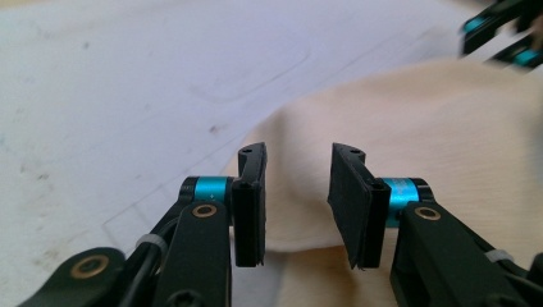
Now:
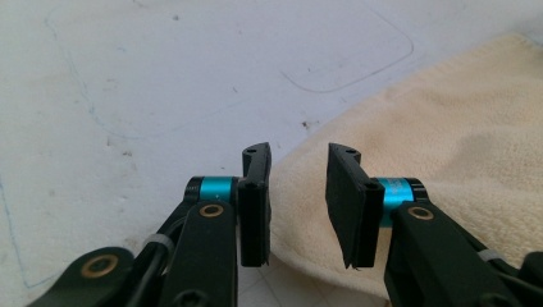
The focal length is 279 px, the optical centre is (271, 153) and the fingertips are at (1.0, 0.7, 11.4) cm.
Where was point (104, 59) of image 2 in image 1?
[11, 91]
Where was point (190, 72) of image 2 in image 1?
[103, 95]
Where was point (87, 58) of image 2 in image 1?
out of view
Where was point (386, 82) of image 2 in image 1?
[286, 84]
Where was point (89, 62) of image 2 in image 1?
out of view
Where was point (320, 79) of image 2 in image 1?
[227, 89]
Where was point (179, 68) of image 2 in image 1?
[92, 92]
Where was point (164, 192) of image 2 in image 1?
[84, 206]
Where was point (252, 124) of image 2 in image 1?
[166, 135]
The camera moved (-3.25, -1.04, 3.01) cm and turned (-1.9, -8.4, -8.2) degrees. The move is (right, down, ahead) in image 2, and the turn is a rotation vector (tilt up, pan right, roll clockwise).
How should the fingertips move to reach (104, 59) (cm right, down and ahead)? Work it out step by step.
Match in image 1: (11, 91)
Lens distortion: small
Corrected for the turn = (11, 91) rotated by (1.9, 8.4, 8.2) degrees = (87, 58)
Shift in x = 87 - 104 = -17 px
Pixels from centre = 87 - 271 = -184 px
Depth = (focal length * move right - pixels from centre * move ahead) / shift = (279 * (-3.25) - (-184) * 3.01) / (-17) = (-906.75 - (-553.84)) / (-17) = -352.91 / (-17) = 20.8 cm
Right of the camera ≈ -12.6 cm
Down from the camera ≈ -7.1 cm
Offset = (right, down, depth) - fingertips = (-12.6, -7.1, 20.8) - (1.0, 0.7, 11.4) = (-13.6, -7.8, 9.4) cm
Between the fingers? no
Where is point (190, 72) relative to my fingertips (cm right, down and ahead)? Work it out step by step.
Match in image 1: (103, 95)
Lens distortion: small
Corrected for the turn = (103, 95) rotated by (1.9, 8.4, 8.2) degrees = (163, 71)
Shift in x = 163 - 190 = -27 px
Pixels from centre = 163 - 271 = -108 px
Depth = (focal length * move right - pixels from centre * move ahead) / shift = (279 * (-3.25) - (-108) * 3.01) / (-27) = (-906.75 - (-325.08)) / (-27) = -581.67 / (-27) = 21.5 cm
Right of the camera = (x - centre x) * depth / focal length = (190 - 271) * 21.5 / 279 = -6.2 cm
Down from the camera = (y - centre y) * depth / focal length = (72 - 153) * 21.5 / 279 = -6.2 cm
Offset = (right, down, depth) - fingertips = (-6.2, -6.2, 21.5) - (1.0, 0.7, 11.4) = (-7.2, -6.9, 10.1) cm
Between the fingers? no
